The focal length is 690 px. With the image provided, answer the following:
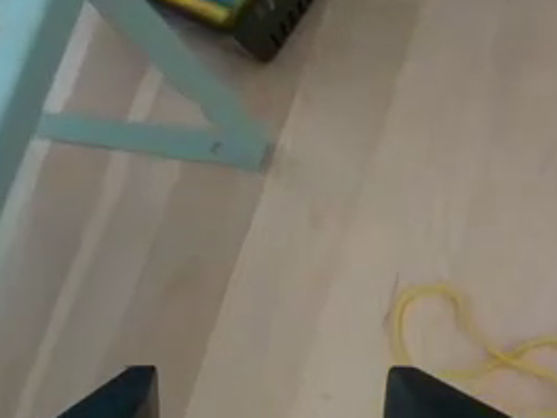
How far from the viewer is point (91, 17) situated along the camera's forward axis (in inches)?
16.19

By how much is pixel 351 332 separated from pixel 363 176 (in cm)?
7.0

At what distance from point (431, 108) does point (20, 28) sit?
0.182 meters

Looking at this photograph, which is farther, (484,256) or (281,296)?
(281,296)

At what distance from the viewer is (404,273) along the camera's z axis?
0.943 ft

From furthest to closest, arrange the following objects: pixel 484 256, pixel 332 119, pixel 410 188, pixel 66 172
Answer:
pixel 66 172, pixel 332 119, pixel 410 188, pixel 484 256

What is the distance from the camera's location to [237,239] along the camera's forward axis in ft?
1.054

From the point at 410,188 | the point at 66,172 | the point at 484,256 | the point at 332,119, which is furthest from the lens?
the point at 66,172

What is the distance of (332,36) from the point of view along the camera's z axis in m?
0.343

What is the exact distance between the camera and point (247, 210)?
32.5 centimetres

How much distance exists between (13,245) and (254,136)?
0.157 meters

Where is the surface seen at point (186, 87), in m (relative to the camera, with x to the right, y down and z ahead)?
(-0.036, -0.046, 0.264)

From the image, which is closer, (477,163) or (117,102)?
(477,163)

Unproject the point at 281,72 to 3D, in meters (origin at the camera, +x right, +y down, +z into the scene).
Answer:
(0.000, -0.066, 0.347)

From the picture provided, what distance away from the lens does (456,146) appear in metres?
0.300

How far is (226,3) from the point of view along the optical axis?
0.342 meters

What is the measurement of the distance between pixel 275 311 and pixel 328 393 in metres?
0.044

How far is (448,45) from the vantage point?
1.045 ft

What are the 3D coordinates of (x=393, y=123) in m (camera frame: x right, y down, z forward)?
(0.050, -0.037, 0.314)

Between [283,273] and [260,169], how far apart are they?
54 mm

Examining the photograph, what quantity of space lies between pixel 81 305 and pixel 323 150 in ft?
0.472

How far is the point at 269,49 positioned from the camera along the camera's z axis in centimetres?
34.2
